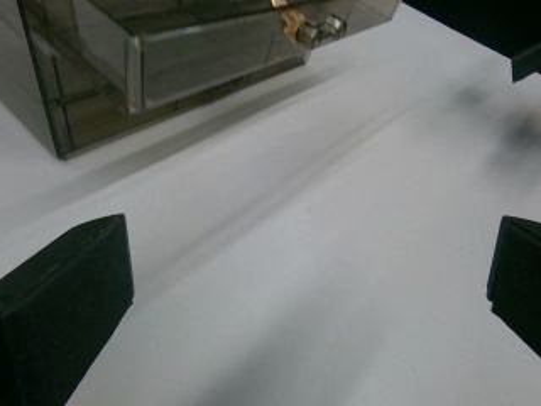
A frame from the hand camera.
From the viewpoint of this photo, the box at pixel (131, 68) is 13 centimetres away.
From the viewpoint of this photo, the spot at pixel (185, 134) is 25 centimetres away.
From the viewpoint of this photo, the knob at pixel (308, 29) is 18 centimetres away.
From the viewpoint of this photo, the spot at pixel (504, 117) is 38 centimetres away.
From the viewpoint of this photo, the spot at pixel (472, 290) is 22 centimetres away.
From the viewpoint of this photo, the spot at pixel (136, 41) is 12 centimetres away.
